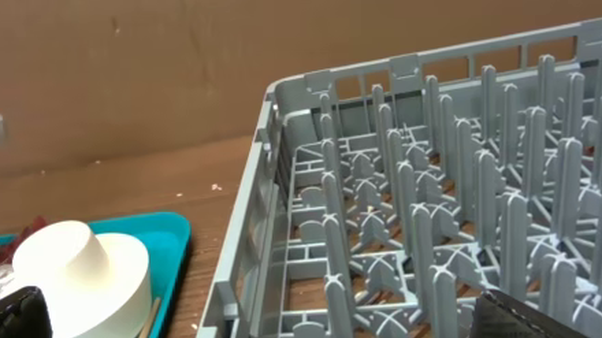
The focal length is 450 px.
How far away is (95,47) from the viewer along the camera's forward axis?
1.895ft

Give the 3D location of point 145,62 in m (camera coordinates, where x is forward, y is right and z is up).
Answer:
(0.587, -0.214, 0.147)

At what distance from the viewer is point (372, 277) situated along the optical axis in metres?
0.329

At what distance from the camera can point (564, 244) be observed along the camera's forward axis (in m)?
0.339

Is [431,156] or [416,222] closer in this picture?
[416,222]

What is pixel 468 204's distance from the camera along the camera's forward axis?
1.306 ft

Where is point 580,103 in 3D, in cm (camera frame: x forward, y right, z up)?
(43.4, 25.8, 6.2)

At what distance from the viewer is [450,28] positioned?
1.847 ft

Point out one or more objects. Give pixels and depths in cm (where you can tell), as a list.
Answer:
- grey dish rack (468,221)
- white bowl (85,289): 30.3 cm

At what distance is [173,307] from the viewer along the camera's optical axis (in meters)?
0.362

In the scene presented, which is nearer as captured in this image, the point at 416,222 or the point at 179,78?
the point at 416,222

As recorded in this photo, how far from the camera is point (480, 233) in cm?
34.6

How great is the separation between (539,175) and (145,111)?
49.4cm

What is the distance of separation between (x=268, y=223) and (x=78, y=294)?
0.467ft

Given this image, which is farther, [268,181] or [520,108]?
[520,108]

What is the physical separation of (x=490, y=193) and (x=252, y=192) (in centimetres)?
17.2

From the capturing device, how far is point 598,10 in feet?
1.817

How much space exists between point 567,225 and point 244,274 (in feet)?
0.767
